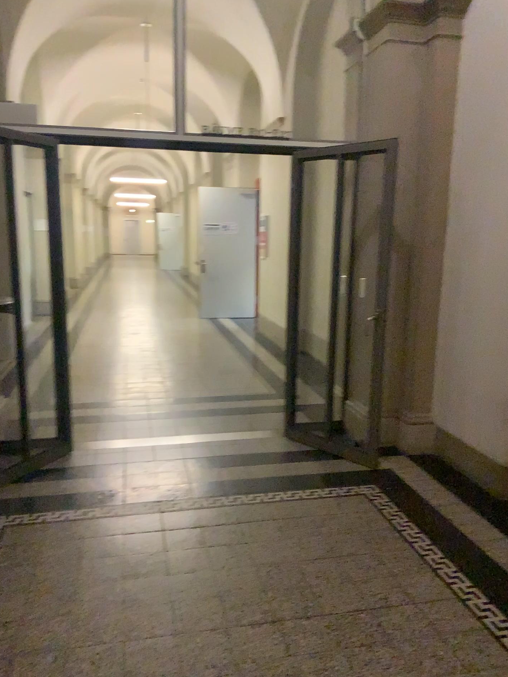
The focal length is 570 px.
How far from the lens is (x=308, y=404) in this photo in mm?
4412

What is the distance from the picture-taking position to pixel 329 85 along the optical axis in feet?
16.2

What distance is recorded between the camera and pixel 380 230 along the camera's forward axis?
357 cm

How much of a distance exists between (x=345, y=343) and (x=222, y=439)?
1.21 m

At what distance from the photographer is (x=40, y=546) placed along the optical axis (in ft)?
9.16

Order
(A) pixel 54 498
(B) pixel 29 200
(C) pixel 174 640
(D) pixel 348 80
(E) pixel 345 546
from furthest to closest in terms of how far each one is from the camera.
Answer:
(D) pixel 348 80
(B) pixel 29 200
(A) pixel 54 498
(E) pixel 345 546
(C) pixel 174 640

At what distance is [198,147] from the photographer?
394 centimetres

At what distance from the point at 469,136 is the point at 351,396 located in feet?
6.59

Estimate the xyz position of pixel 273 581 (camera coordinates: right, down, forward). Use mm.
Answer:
(88, 1086, 2556)

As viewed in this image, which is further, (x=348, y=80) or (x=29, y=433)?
(x=348, y=80)

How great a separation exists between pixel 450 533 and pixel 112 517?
179 centimetres

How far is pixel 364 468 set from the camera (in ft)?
12.5

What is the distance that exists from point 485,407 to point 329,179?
2243mm

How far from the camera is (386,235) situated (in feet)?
11.7

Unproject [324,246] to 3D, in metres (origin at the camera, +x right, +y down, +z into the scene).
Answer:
(0.60, -0.79, 4.86)

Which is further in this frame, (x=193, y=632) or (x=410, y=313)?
(x=410, y=313)

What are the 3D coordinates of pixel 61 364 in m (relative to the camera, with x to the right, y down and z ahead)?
(-1.35, 0.18, 3.99)

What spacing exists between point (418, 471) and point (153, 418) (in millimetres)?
2124

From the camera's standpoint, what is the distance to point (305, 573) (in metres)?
2.62

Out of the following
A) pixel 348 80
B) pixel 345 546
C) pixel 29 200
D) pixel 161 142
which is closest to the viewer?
pixel 345 546

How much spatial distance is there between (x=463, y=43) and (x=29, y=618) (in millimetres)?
3934

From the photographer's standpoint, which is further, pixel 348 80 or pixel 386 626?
pixel 348 80

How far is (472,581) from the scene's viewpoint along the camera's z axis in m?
2.57
